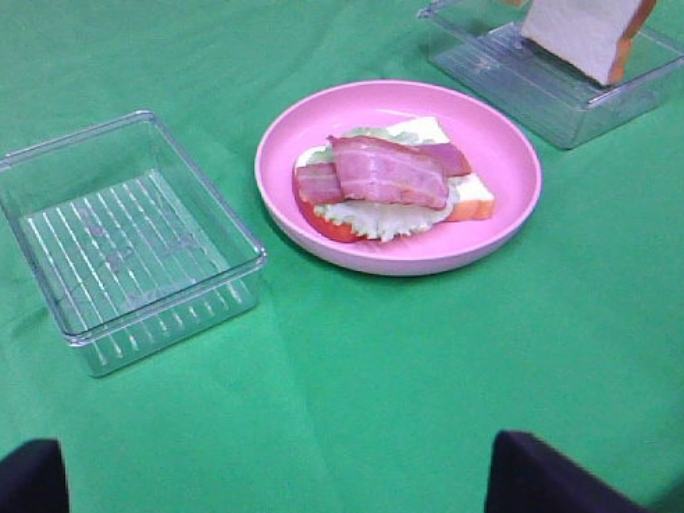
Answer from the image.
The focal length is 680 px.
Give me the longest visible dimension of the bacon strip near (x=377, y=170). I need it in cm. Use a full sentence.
At full length, the bacon strip near (x=377, y=170) measures close to 7.9 centimeters.
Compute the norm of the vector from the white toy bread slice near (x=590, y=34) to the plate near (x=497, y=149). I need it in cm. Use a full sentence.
The white toy bread slice near (x=590, y=34) and the plate near (x=497, y=149) sit about 16.5 centimeters from each other.
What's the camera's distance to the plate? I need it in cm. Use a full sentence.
The plate appears at a camera distance of 54.2 centimeters.
